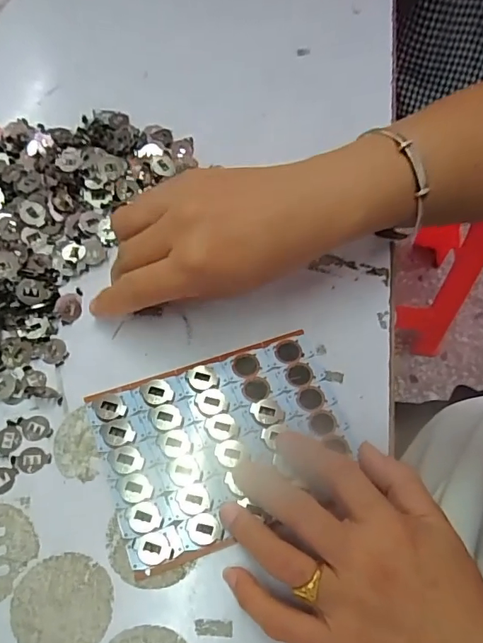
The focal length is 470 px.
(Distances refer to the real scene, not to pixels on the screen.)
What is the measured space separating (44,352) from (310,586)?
0.733 ft

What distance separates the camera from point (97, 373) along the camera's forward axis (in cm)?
30.8

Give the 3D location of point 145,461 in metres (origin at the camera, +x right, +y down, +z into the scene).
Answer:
(-0.058, 0.088, 0.268)

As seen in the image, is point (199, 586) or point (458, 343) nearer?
point (199, 586)

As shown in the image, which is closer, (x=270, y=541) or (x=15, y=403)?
(x=270, y=541)

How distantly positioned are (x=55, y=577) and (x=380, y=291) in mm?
281

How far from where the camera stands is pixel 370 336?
1.077 feet

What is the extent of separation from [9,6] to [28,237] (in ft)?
0.972

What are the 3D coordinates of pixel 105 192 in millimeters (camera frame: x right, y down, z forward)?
(-103, -86, 386)

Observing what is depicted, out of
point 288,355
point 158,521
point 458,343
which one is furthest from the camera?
point 458,343

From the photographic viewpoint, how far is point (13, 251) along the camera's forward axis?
35.4 cm

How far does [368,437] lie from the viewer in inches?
11.08

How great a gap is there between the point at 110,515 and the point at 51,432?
0.066 m

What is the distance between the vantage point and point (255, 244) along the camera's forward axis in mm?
284

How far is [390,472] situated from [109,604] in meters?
0.173

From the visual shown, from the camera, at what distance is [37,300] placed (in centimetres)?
32.9

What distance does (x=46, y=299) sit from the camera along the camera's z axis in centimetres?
33.1

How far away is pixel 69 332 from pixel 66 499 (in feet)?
0.377

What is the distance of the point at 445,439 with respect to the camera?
389mm

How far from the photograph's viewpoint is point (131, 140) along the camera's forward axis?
1.355 feet

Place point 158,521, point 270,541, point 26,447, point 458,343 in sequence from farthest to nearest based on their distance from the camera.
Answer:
point 458,343 > point 26,447 > point 158,521 > point 270,541

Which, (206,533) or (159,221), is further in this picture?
(159,221)

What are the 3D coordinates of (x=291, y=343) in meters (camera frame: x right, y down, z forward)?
(0.033, 0.022, 0.321)
